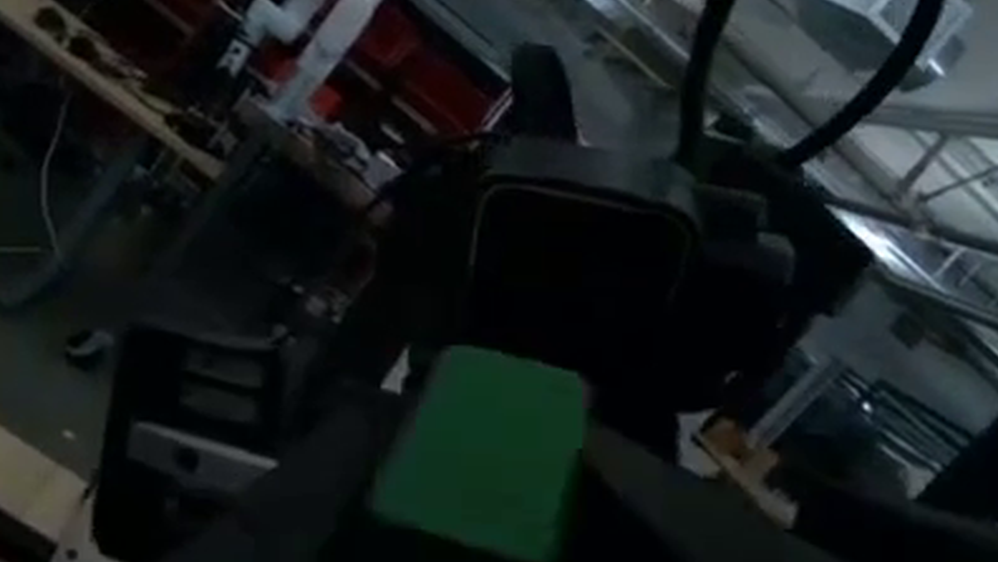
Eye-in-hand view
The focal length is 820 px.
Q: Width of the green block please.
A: 0.7 inches
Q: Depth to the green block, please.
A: 3.3 inches
